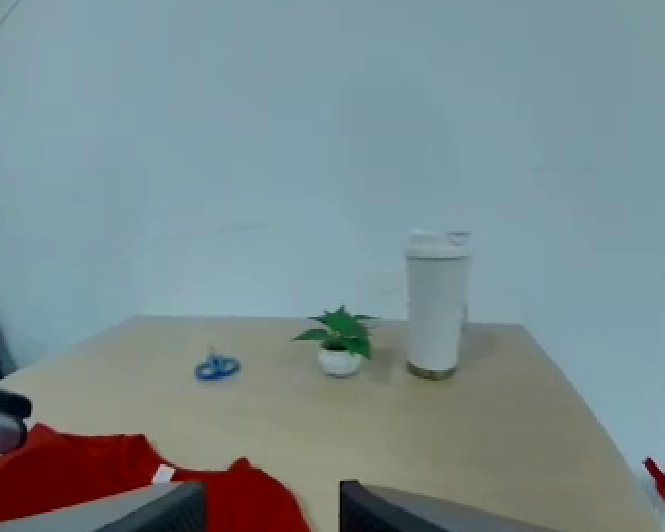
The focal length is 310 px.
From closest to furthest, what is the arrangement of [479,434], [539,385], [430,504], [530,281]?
[430,504] → [479,434] → [539,385] → [530,281]

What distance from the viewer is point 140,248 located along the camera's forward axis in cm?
75.9

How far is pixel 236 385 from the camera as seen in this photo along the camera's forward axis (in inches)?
15.66

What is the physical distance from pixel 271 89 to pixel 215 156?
0.19m

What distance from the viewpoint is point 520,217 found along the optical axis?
0.57 metres

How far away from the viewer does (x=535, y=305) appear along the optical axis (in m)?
0.58

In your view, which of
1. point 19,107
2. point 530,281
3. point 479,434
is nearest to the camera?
point 479,434

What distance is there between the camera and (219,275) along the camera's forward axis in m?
0.72

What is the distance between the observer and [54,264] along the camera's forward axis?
85.9 cm

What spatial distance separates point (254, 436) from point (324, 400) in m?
0.10

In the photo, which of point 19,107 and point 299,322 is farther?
point 19,107

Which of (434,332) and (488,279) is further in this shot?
(488,279)

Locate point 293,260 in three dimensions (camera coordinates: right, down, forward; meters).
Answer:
(-0.083, -0.012, 0.677)

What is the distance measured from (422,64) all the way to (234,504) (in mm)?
720

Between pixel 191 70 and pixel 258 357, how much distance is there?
66.7cm

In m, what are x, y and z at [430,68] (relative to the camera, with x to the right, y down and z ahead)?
(0.191, -0.371, 0.559)

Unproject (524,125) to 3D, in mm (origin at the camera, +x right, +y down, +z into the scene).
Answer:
(356, -266, 542)

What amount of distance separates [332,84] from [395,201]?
0.851 ft

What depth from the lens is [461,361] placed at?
0.45m

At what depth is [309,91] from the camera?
0.61 metres

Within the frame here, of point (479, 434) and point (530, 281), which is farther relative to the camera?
point (530, 281)

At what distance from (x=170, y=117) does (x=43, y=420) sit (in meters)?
0.70

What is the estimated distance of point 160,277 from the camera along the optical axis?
2.497 ft
